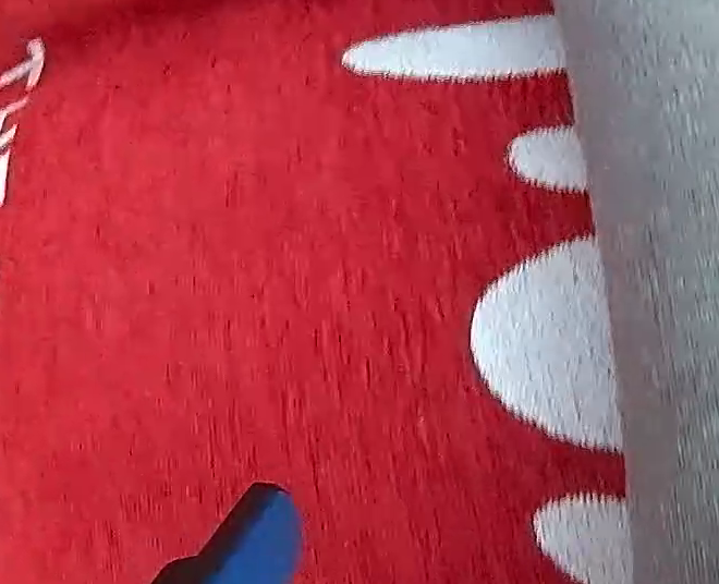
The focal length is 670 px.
Question: Between the spot at (17, 446) and the spot at (352, 461), which is further from where the shot was taken?
Answer: spot at (17, 446)

Question: Between the spot at (527, 488) and the spot at (68, 144), which is further from where the shot was taken?
Answer: spot at (68, 144)

Question: Between the spot at (228, 457) and the spot at (643, 122), which is further from where the shot was taken?
Answer: spot at (228, 457)

Question: Would the spot at (680, 235) be more than 0.2 meters from the camera in this shot? Reply YES or NO.
Answer: NO.

Question: I want to know how far the spot at (527, 488) is from the spot at (228, 457). Measure in m. Digits only.
Answer: 0.081

Question: Roughly how far is the spot at (68, 144) from the spot at (17, 446) in the actual scene (m)? Digits only.
Answer: 0.110

Question: what's the real distance the spot at (643, 122) to the spot at (352, 461)
Measure in m. Digits only.
Answer: 0.110

